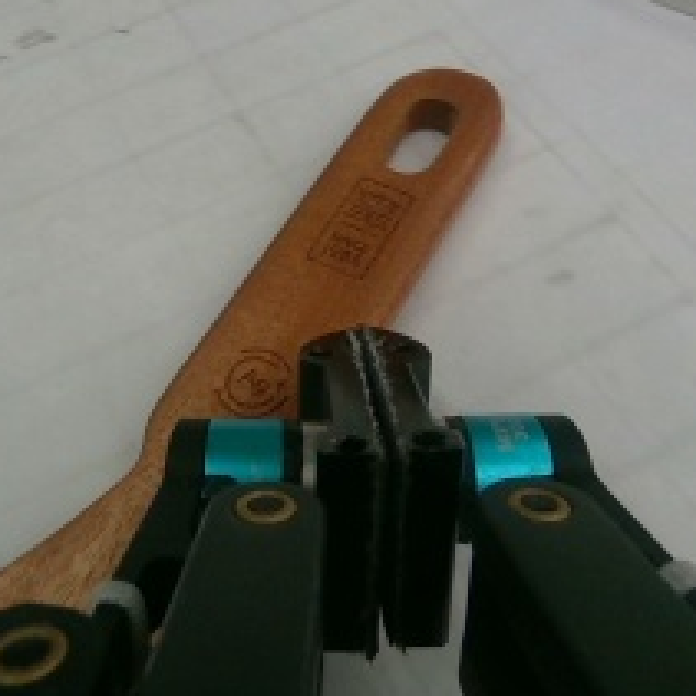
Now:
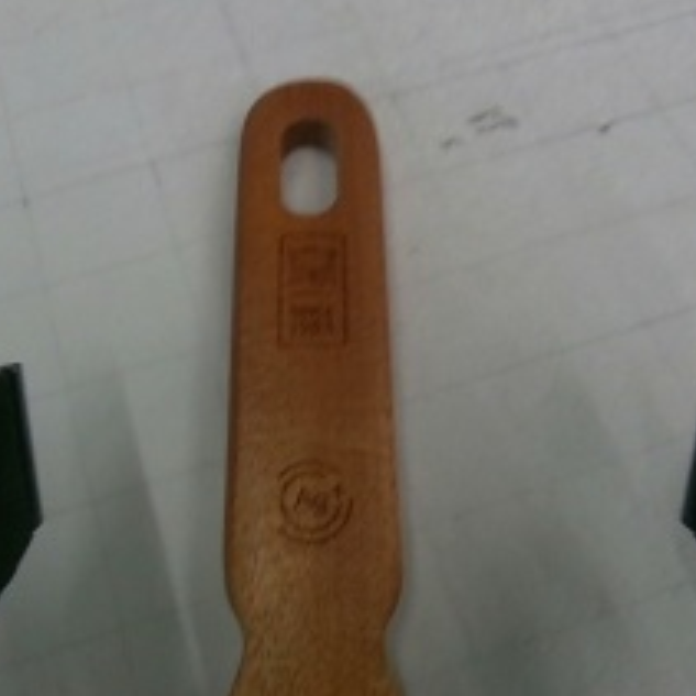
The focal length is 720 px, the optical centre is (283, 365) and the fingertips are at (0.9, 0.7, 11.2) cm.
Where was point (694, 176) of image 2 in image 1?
[189, 50]
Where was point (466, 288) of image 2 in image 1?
out of view
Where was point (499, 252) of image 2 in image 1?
[23, 127]
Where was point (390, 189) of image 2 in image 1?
out of view
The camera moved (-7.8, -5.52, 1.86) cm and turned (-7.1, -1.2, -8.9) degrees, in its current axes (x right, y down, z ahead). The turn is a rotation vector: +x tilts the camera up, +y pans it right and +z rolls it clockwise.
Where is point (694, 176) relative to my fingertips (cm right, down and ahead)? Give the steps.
Same point in image 1: (189, 50)
Lens distortion: small
Without the rotation = (189, 50) rotated by (7.1, 1.2, 8.9) degrees = (259, -73)
Shift in x = 259 - 694 = -435 px
Pixels from centre = 259 - 283 = -24 px
Depth = (focal length · move right - pixels from centre · move ahead) / shift = (720 · (-7.8) - (-24) · 1.86) / (-435) = (-5616 - (-44.64)) / (-435) = -5571.36 / (-435) = 12.8 cm
Right of the camera = (x - centre x) · depth / focal length = (694 - 283) · 12.8 / 720 = 7.3 cm
Down from the camera = (y - centre y) · depth / focal length = (176 - 365) · 12.8 / 720 = -3.4 cm
From the fingertips = (right, down, depth) - fingertips = (7.3, -3.4, 12.8) - (0.9, 0.7, 11.2) = (6.4, -4.1, 1.6) cm
Would closing now pinch that exact spot? no
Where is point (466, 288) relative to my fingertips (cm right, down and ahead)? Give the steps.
Same point in image 1: out of view, so can't triangulate
Depth by eye ≈ 12.0 cm
Right of the camera = (x - centre x) · depth / focal length = (466 - 283) · 12.0 / 720 = 3.0 cm
Down from the camera = (y - centre y) · depth / focal length = (288 - 365) · 12.0 / 720 = -1.3 cm
From the fingertips = (right, down, depth) - fingertips = (3.0, -1.3, 12.0) - (0.9, 0.7, 11.2) = (2.1, -2.0, 0.8) cm
Would closing now pinch that exact spot? maybe
